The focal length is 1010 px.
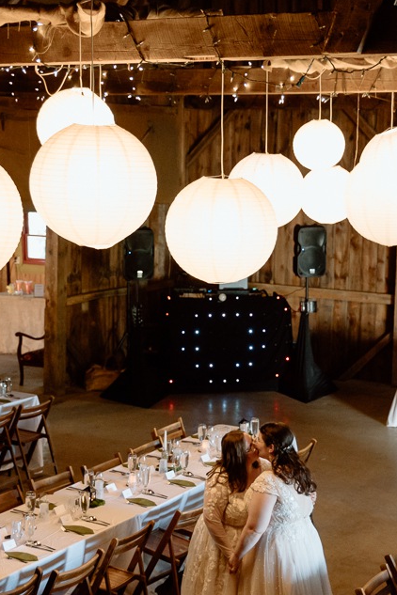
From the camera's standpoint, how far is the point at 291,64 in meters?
7.35

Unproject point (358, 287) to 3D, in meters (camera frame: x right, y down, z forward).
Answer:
(2.22, -0.14, 14.12)

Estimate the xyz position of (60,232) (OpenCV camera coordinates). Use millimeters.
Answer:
(-628, -295, 4611)

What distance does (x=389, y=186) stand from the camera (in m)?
5.02

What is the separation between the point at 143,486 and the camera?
7056 mm

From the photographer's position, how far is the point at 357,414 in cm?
1233

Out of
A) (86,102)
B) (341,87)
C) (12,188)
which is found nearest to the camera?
(12,188)

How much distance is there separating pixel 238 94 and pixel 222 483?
5.39 metres

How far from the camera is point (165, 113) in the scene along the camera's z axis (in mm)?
14620

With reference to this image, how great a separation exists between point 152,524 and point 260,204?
2.34 meters

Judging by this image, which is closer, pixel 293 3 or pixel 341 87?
pixel 341 87

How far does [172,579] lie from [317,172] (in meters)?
3.04

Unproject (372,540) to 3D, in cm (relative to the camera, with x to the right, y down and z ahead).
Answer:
(140, 196, 813)

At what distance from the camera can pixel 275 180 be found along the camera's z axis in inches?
256

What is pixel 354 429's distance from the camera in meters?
11.6

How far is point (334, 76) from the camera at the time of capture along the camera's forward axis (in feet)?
28.3

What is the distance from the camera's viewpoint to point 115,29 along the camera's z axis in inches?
270

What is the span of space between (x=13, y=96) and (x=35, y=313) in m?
4.25

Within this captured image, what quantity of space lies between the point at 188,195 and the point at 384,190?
38.0 inches

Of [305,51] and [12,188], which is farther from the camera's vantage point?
[305,51]

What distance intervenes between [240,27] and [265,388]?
7.74 metres

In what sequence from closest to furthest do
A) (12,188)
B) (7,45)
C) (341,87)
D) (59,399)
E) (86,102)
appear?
(12,188), (86,102), (7,45), (341,87), (59,399)
